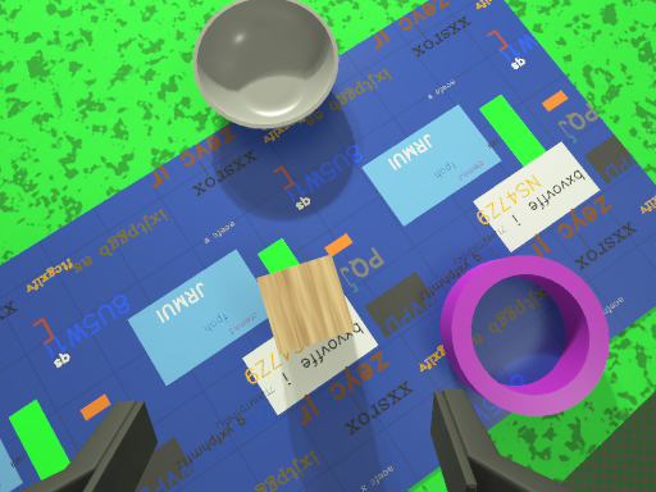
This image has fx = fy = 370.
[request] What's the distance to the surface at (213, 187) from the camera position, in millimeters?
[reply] 273 mm
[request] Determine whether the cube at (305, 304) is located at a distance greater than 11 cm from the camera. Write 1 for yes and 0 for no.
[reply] 1
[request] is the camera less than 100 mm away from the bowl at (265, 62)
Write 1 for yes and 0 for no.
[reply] 0
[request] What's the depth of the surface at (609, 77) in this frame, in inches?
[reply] 11.3 in
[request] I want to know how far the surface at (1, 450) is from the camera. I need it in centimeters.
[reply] 24.7 cm
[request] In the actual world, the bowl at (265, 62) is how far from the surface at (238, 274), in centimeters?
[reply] 16.5 cm
